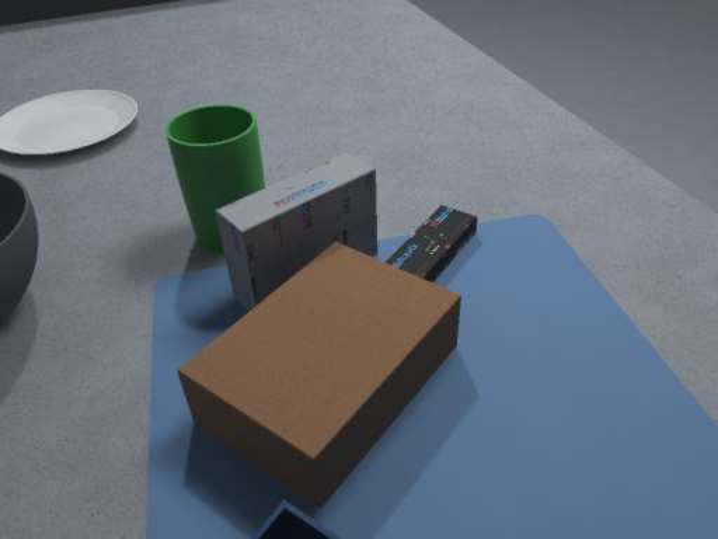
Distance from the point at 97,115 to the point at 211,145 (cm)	41.9
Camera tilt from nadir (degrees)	50
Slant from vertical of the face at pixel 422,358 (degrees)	0
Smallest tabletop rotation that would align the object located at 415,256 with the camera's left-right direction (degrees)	56
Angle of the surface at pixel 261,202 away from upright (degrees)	90
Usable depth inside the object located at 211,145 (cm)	11.8
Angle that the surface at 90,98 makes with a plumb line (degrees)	70
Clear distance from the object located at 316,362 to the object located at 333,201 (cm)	1.7
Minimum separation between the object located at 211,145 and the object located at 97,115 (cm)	23.0
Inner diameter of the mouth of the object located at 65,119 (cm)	18.5
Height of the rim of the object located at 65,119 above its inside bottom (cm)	1.1
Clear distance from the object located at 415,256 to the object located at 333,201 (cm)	2.6
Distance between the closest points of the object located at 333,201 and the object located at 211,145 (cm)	4.9
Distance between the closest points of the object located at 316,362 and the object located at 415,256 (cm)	1.7
